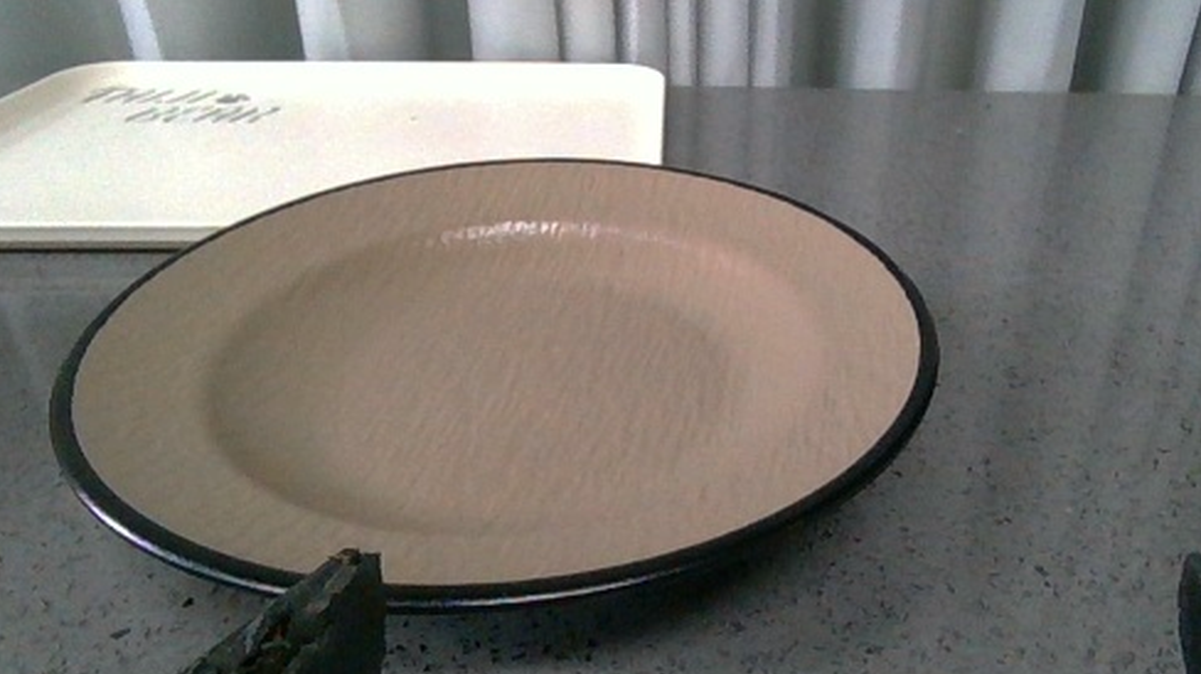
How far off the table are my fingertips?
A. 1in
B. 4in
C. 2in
B
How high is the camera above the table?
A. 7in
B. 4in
A
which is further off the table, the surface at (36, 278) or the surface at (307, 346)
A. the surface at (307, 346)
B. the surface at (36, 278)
A
